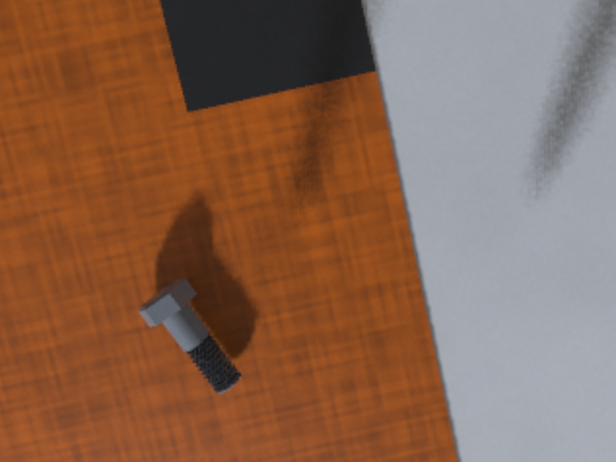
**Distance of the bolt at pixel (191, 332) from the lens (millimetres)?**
136 mm.

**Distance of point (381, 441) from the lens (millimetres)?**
147 mm.

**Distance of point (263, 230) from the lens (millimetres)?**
141 mm.

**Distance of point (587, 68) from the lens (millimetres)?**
136 mm.

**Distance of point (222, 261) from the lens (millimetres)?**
142 mm.

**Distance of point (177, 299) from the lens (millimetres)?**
134 mm.

